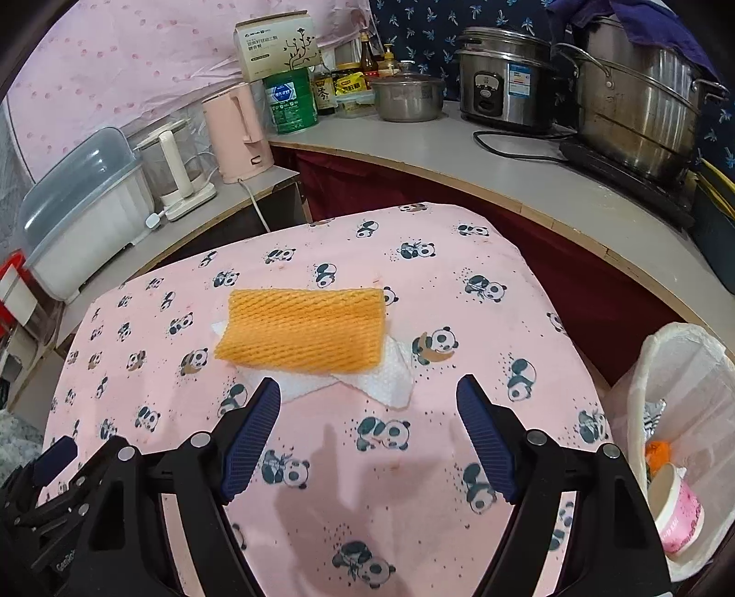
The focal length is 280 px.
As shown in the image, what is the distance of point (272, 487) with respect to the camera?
0.15m

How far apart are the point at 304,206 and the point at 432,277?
474 mm

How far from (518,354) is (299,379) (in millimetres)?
165

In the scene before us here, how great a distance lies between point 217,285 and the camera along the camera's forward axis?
29.8 centimetres

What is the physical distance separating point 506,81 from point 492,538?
0.70 m

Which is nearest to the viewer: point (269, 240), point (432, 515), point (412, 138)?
point (432, 515)

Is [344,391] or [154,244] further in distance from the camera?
[154,244]

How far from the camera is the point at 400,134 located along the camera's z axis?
49.5cm

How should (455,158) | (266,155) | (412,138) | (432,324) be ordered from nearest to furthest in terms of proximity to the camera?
(432,324) < (455,158) < (412,138) < (266,155)

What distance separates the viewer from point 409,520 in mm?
133

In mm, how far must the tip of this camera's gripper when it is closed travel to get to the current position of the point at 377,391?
64

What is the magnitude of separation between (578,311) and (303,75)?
32.62 inches

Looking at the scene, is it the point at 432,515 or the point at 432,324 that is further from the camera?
the point at 432,324

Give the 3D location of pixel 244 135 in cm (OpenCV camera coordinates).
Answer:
(-29.0, -40.3, 52.8)

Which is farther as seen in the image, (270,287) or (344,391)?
(270,287)

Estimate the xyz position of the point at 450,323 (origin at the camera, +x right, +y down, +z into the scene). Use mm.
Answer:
(64, 12, 220)

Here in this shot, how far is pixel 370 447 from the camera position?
168 millimetres

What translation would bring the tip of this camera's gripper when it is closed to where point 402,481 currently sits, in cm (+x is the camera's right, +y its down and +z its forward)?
(1.9, 6.9, 2.1)

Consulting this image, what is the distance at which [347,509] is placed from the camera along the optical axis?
5.58 inches

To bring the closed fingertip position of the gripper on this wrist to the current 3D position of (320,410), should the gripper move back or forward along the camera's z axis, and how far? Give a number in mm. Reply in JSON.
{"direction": "forward", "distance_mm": 60}

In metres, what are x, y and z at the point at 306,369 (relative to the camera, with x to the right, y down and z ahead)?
(-0.044, 0.043, 0.194)

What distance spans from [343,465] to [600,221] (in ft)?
1.23

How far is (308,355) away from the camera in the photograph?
0.641 feet

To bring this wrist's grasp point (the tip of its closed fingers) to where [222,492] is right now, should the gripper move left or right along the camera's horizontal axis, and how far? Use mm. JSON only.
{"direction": "left", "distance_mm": 40}

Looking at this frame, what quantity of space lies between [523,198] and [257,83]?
727 millimetres

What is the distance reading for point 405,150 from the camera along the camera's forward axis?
16.63 inches

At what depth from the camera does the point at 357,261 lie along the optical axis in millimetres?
286
